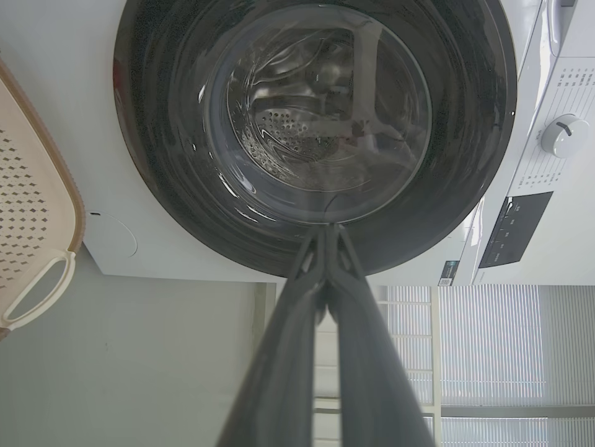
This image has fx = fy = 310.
what is distance of point (219, 59) to the camera
Round it. Reply in plain English.
It's about 39 centimeters away.
how far between point (167, 164) and the white dial at pixel (565, 134)
Round it. Reply in plain English.
That's roughly 55 centimeters.
Can you tell how far the white dial at pixel (565, 134) is from the camera? Round it. Reply in plain English.
37 centimeters, roughly.
Estimate the distance that separates point (416, 36) and point (219, 59). Round it. Reply in plain English.
That's roughly 24 centimeters.
How far from the camera would you say point (590, 251) is? Round it. Reply in plain English.
Roughly 51 centimeters.
